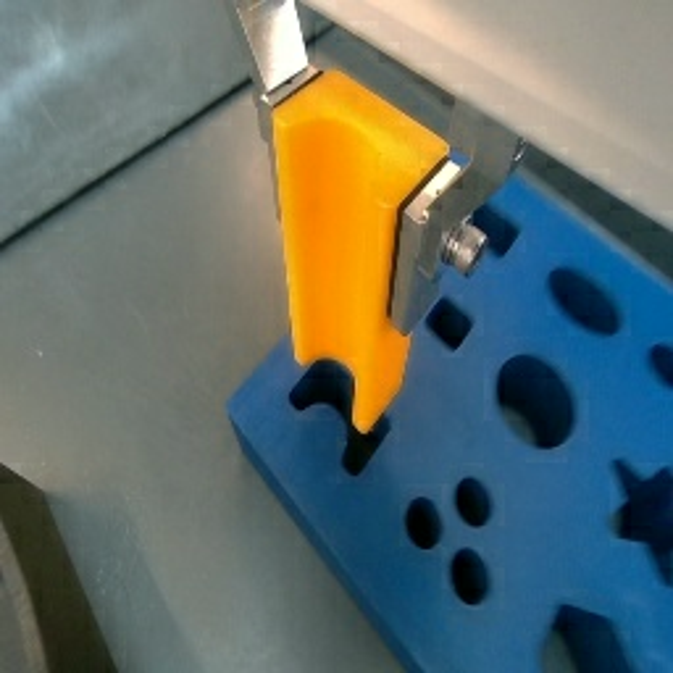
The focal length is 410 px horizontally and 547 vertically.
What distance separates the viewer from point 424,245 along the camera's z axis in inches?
4.23

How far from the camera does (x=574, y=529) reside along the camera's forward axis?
197 millimetres

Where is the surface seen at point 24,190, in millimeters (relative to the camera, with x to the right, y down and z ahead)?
(-257, -92, 343)

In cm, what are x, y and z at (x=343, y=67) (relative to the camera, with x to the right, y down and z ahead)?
(1.5, -21.7, 43.8)

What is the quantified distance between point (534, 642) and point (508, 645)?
0.012 meters

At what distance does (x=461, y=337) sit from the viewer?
261mm

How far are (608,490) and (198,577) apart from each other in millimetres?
224

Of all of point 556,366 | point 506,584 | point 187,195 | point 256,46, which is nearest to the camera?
point 256,46

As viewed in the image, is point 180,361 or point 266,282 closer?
point 180,361

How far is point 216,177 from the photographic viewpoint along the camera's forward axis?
37.1cm

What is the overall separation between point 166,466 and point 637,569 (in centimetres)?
26.0

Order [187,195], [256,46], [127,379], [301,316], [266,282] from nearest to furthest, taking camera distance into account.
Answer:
[256,46] → [301,316] → [127,379] → [266,282] → [187,195]

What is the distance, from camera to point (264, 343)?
30.0 cm

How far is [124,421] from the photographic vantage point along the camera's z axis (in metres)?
0.276

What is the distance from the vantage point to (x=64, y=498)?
0.255 m

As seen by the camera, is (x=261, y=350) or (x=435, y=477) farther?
(x=261, y=350)

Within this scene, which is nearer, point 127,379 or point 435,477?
point 435,477

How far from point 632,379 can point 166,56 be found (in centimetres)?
42.1

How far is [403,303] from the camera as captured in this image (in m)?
0.121

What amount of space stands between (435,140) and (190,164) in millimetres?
314

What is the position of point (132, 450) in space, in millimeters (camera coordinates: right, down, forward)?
(-129, 56, 267)

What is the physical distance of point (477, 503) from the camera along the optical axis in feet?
0.707

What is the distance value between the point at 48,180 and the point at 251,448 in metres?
0.275
